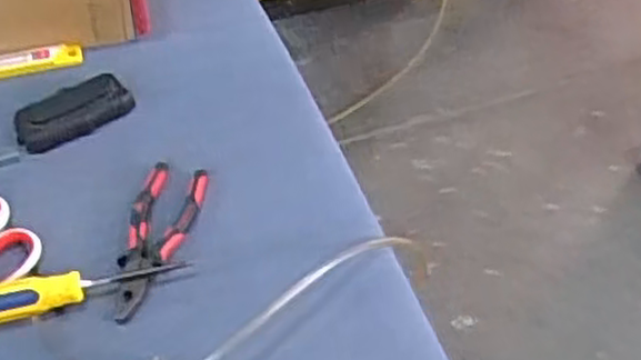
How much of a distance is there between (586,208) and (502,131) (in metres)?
0.25

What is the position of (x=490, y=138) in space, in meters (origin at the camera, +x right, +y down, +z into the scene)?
(0.368, -0.090, 1.785)

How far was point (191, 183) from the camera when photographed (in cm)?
73.4

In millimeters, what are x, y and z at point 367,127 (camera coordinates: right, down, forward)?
(99, -113, 1758)

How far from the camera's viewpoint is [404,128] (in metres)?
1.76

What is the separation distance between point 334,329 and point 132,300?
0.16 metres

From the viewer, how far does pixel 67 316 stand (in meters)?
0.66

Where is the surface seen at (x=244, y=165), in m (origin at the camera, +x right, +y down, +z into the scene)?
(-0.071, -0.014, 0.782)

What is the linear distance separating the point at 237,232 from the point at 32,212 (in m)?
0.18

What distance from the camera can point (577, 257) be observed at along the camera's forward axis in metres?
1.59

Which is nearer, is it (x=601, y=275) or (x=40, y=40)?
(x=40, y=40)

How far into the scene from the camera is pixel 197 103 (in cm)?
83.2

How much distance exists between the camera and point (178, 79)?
846mm

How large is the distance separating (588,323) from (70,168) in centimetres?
107.7

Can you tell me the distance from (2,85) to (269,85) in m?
0.26

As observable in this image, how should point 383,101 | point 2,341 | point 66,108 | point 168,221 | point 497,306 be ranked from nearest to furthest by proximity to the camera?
point 2,341, point 168,221, point 66,108, point 497,306, point 383,101

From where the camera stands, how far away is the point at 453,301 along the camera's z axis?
1514mm

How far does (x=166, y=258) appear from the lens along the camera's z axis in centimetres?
68.6

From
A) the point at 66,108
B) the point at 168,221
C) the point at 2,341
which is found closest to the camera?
the point at 2,341

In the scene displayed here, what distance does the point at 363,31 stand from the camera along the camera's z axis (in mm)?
2050

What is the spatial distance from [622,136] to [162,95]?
46.04 inches

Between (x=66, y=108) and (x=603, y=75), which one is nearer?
(x=66, y=108)

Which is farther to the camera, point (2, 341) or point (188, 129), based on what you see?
point (188, 129)
